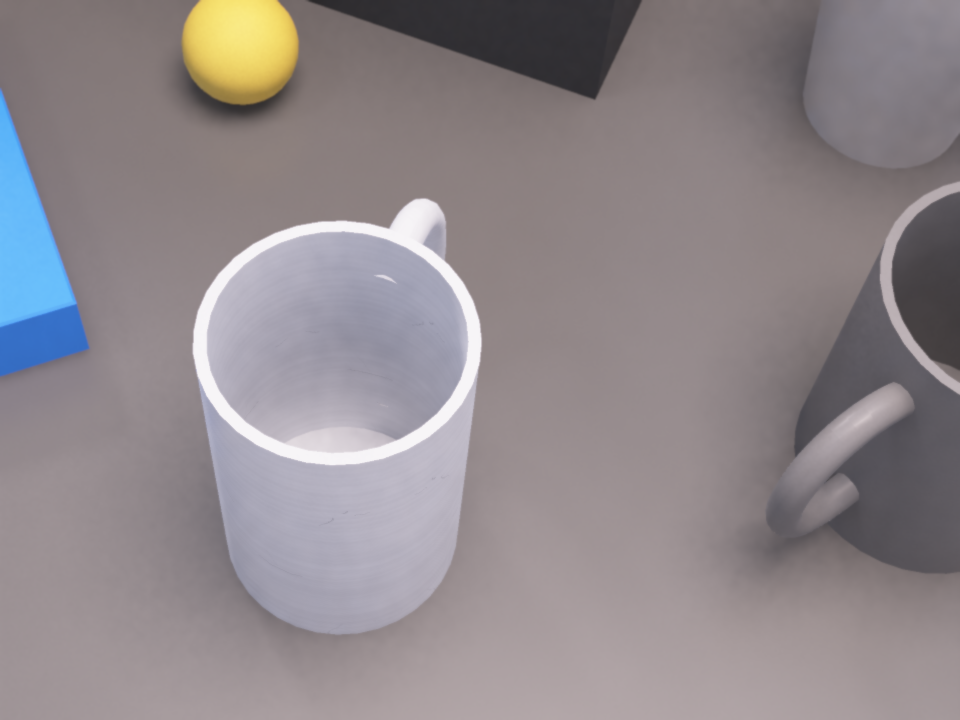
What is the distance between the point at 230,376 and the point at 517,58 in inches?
7.86

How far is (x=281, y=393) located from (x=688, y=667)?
0.142 metres

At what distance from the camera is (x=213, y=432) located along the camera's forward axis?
375mm

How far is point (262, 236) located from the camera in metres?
0.514

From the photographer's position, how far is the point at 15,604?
442mm

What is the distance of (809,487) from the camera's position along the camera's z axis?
404 millimetres

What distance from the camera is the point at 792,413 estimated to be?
0.492m

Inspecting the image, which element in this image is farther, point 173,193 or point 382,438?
point 173,193

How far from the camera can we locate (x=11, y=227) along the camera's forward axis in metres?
0.476

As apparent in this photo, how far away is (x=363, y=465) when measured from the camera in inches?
13.97

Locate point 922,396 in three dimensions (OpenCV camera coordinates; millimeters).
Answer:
(115, 9, 399)

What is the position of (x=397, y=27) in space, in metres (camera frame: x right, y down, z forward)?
(-0.030, -0.122, 0.563)

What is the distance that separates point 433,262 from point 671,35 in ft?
0.749

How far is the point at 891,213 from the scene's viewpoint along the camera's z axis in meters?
0.537

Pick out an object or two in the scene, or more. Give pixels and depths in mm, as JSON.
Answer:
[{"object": "mug", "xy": [905, 397], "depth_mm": 402}]

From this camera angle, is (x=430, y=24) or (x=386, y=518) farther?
(x=430, y=24)

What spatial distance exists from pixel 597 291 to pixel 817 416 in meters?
0.090

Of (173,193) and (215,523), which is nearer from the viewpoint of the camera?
(215,523)
